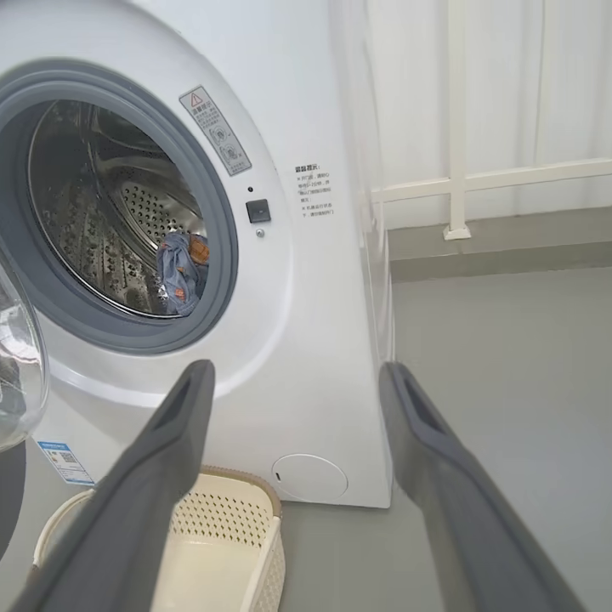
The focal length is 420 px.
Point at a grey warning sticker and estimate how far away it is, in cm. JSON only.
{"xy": [195, 100], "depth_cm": 35.8}
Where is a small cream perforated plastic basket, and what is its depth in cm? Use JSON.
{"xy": [222, 563], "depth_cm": 55.7}
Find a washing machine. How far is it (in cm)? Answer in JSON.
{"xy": [70, 147], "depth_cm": 63.2}
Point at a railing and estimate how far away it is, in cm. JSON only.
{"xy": [441, 188], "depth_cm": 105.2}
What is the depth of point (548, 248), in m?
0.97
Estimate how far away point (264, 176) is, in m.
0.38
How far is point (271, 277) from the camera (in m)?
0.43
